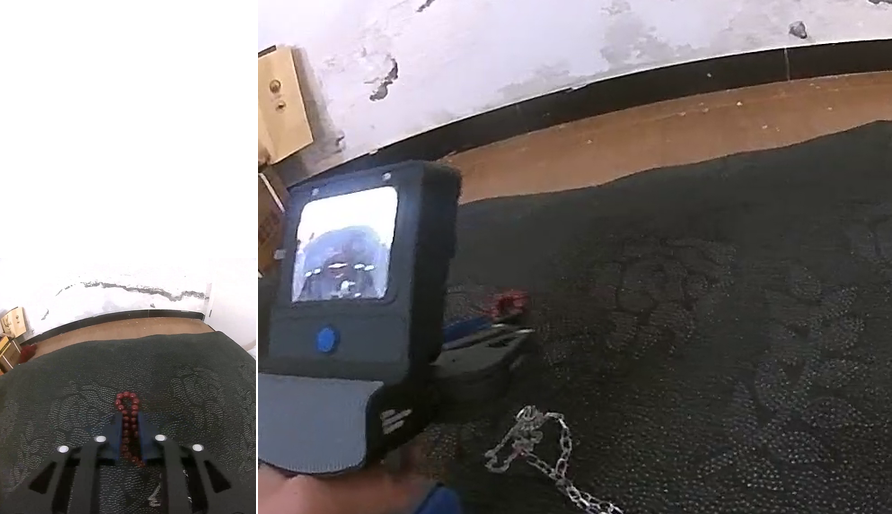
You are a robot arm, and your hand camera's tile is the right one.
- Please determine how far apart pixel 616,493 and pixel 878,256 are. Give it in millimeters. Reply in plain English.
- The distance of pixel 616,493 from pixel 878,256 is about 208 millimeters.
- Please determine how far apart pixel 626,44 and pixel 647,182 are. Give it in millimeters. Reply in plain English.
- The distance of pixel 626,44 from pixel 647,182 is about 1183 millimeters.
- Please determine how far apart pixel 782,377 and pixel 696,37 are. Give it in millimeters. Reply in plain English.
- The distance of pixel 782,377 from pixel 696,37 is about 1384 millimeters.
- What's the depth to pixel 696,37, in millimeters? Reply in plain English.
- From where the picture was taken, pixel 696,37 is about 1438 millimeters away.
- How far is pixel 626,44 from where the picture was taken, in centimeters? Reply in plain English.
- From the lens, pixel 626,44 is about 147.7 centimeters away.
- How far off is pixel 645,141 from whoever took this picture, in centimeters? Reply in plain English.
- The range from the camera to pixel 645,141 is 141.6 centimeters.
